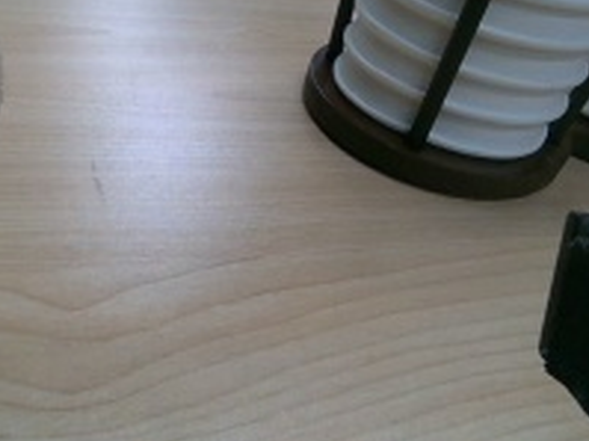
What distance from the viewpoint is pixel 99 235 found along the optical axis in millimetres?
183

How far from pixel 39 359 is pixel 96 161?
83mm

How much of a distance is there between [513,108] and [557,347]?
0.506 ft

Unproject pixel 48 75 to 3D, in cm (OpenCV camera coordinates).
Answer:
(-9.7, -5.8, 24.2)

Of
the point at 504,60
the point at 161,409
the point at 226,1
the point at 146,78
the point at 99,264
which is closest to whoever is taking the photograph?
the point at 161,409

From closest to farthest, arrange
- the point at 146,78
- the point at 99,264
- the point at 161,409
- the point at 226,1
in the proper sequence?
the point at 161,409 → the point at 99,264 → the point at 146,78 → the point at 226,1

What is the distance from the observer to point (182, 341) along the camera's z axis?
0.534 ft

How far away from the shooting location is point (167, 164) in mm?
218

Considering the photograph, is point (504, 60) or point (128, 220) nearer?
point (128, 220)

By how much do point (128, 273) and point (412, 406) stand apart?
82mm

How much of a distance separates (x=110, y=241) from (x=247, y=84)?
118mm

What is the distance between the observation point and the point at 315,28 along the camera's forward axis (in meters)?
0.340

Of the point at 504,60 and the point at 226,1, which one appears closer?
the point at 504,60

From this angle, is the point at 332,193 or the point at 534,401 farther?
the point at 332,193

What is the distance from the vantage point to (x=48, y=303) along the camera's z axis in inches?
6.27

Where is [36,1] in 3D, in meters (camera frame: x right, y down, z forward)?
(-0.122, -0.104, 0.289)

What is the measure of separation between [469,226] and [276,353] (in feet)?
0.322

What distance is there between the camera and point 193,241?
0.630 feet

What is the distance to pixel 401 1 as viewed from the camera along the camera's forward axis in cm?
22.6

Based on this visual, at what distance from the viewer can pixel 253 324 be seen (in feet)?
0.572

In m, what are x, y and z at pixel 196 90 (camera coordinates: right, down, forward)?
(-0.040, -0.053, 0.261)

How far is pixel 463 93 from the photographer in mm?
232
